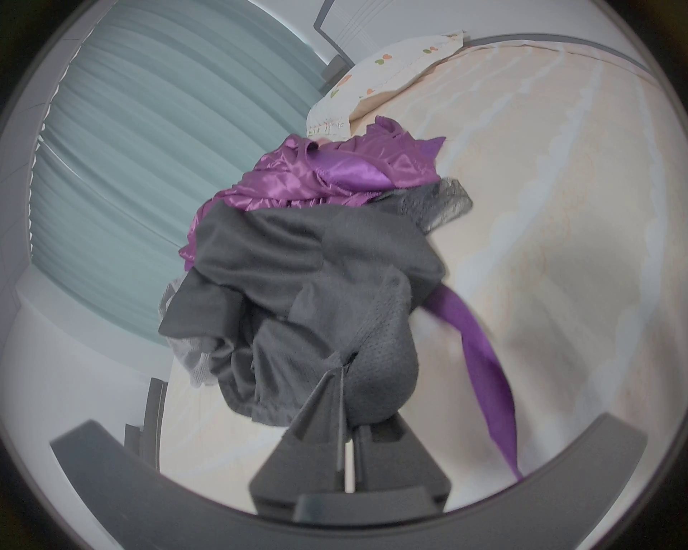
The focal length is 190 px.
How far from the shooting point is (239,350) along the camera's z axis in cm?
15.4

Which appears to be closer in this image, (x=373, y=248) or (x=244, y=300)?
(x=373, y=248)

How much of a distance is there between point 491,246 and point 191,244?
0.36 m

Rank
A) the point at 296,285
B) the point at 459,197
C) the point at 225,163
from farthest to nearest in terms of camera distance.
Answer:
the point at 225,163 > the point at 296,285 > the point at 459,197

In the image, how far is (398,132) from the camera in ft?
0.57

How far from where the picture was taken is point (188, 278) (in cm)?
17.6

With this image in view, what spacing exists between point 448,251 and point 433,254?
12mm

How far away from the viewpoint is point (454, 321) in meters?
0.08

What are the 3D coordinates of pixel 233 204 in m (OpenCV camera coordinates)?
(-0.159, -0.102, 0.234)

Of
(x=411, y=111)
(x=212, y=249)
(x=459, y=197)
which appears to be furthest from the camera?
(x=411, y=111)

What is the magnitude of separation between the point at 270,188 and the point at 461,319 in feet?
0.70

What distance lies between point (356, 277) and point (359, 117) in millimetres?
412

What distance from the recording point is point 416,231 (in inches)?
4.03

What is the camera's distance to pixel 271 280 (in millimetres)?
159

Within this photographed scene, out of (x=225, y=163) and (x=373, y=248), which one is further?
(x=225, y=163)

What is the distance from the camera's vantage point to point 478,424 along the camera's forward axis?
0.05m

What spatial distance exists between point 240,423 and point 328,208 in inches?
8.98

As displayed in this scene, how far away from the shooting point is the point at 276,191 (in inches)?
7.29

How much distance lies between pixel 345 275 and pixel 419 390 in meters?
0.08

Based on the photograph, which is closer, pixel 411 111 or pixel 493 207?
pixel 493 207

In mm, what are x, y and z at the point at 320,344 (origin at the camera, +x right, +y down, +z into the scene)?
(-15, 46, 119)

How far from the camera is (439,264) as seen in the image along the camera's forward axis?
0.09 metres

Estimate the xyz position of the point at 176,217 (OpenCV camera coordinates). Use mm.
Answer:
(-1263, -439, 1071)
